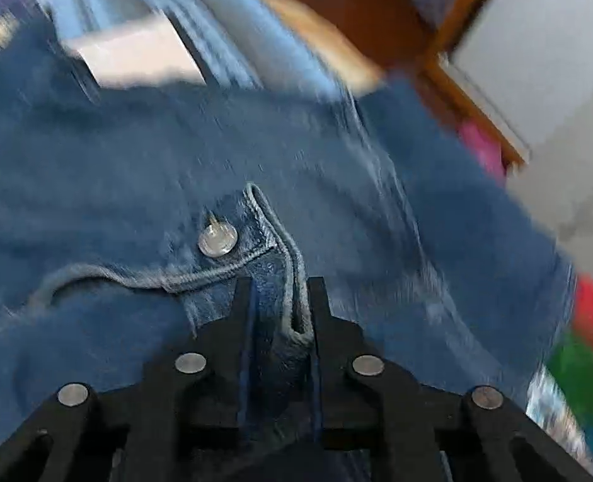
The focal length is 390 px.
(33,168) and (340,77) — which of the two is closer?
(33,168)

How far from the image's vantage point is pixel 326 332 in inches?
3.84

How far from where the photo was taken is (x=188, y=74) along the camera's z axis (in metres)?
0.233

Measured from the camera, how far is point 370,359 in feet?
0.275

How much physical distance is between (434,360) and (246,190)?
12.8cm

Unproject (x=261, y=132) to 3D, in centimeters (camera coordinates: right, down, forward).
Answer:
(-2.0, -6.1, 21.2)

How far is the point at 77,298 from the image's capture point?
0.155m

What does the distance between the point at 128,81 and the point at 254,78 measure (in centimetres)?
8.6

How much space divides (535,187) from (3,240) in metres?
0.900

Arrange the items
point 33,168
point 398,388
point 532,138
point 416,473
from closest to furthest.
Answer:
point 416,473 < point 398,388 < point 33,168 < point 532,138

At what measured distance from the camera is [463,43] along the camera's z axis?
998 mm

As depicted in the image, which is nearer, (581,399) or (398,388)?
(398,388)

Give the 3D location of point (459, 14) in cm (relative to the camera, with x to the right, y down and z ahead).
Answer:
(48.7, -63.9, 91.0)

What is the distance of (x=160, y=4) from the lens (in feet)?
0.913

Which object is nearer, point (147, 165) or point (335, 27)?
point (147, 165)

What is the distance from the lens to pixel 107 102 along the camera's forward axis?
199 millimetres

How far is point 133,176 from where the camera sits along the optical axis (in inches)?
7.38

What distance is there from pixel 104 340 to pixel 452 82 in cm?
120.4

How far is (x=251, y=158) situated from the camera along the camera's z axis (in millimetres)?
204

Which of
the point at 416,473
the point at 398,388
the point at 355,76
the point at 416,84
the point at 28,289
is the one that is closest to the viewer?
the point at 416,473

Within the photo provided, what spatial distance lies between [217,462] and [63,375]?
0.074m

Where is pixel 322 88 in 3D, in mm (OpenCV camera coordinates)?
(19, -105, 253)

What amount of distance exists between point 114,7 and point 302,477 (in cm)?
38.2
